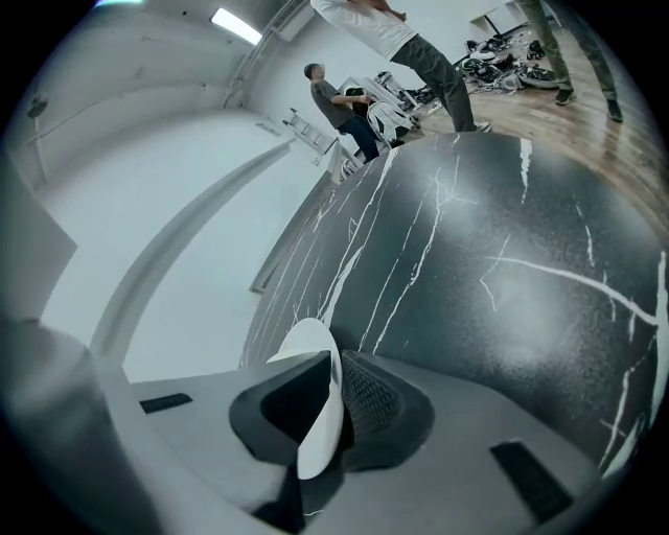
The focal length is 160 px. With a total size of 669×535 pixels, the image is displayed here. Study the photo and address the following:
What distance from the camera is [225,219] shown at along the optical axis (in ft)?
4.001

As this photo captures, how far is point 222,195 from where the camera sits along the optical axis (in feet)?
4.257

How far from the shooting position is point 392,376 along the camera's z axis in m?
0.066

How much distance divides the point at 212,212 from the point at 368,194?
1.534 meters

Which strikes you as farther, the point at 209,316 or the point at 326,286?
the point at 209,316

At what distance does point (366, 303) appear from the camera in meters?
0.131

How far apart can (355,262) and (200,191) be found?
155.7cm

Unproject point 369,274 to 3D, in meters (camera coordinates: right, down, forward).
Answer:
(0.032, 0.002, 0.144)

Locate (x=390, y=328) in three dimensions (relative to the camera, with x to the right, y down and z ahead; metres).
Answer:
(0.038, 0.039, 0.102)

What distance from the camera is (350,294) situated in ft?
0.504

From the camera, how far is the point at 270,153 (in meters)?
2.115

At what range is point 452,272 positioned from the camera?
0.083 metres

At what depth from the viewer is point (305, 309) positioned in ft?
0.720

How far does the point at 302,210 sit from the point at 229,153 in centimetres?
185.4

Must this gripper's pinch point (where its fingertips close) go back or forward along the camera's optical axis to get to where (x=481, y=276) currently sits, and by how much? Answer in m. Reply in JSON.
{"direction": "back", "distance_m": 0.039}

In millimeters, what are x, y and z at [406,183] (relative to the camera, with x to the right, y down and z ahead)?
(79, -99, 156)

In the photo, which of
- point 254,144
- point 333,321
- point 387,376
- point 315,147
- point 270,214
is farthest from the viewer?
point 315,147

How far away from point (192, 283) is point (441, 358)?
1272mm

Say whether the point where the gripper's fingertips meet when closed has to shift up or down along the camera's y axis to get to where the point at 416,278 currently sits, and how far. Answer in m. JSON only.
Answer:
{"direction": "up", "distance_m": 0.048}

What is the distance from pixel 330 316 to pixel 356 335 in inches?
1.83

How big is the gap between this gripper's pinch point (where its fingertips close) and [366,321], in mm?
38

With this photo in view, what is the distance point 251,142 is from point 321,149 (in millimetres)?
2031

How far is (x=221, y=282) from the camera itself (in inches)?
38.93

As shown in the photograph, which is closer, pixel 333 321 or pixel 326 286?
pixel 333 321

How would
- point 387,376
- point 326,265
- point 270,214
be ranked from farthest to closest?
point 270,214 > point 326,265 > point 387,376

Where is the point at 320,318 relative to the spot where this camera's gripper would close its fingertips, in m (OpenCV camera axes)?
(-0.010, 0.001, 0.072)

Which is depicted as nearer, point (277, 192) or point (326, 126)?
point (277, 192)
